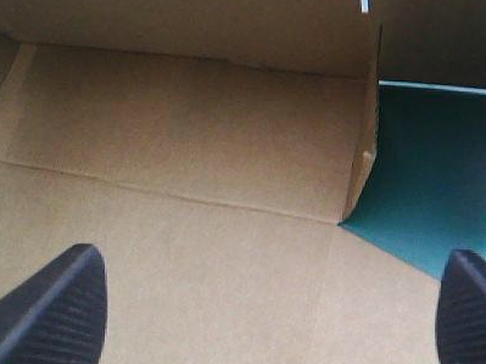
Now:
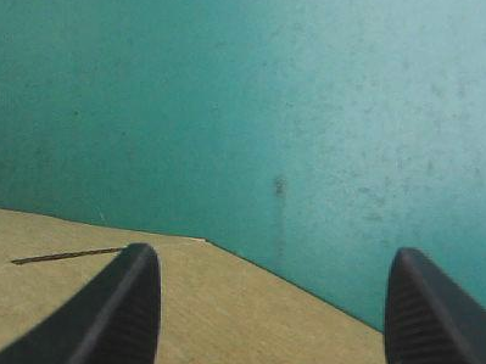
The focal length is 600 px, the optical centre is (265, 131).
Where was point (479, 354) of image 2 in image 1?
on the gripper
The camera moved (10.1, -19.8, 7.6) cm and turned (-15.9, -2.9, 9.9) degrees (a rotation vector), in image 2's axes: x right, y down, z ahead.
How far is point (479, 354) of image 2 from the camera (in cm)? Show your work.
Same point in image 1: it moves with the camera, so can't triangulate
Depth by eye ≈ 8.1 cm
